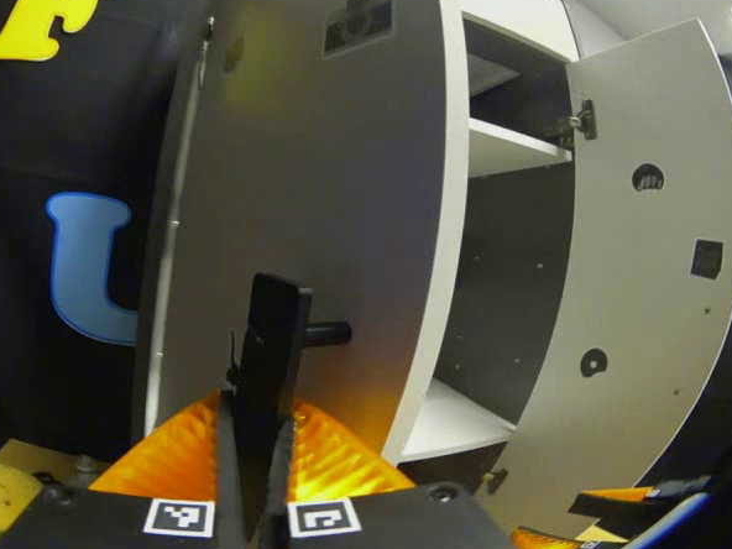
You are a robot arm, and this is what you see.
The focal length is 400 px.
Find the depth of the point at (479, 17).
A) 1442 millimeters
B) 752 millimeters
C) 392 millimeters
C
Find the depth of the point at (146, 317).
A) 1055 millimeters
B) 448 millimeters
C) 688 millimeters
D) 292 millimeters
D
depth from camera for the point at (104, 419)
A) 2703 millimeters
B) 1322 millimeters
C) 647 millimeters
C
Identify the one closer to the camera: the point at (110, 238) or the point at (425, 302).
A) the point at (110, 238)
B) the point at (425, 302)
B
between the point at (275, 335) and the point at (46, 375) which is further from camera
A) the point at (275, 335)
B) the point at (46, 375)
B
